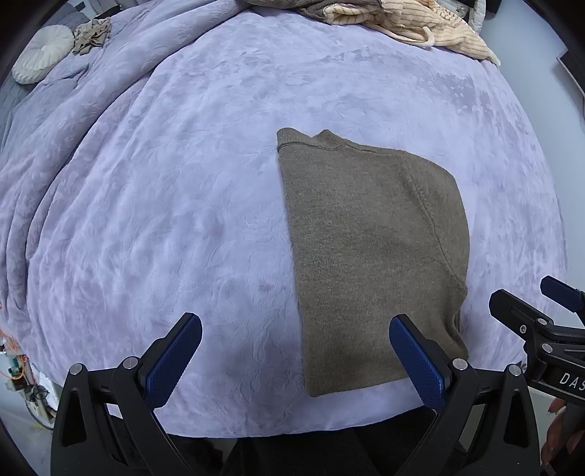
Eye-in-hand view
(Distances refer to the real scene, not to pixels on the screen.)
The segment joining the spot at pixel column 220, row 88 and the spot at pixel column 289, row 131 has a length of 6 inches.
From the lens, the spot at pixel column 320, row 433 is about 9 inches away.
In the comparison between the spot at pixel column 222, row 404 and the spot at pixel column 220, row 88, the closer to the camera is the spot at pixel column 222, row 404.
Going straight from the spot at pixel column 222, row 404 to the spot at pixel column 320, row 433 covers 5 inches.
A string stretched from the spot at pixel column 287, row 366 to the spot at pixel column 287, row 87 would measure 16 inches.
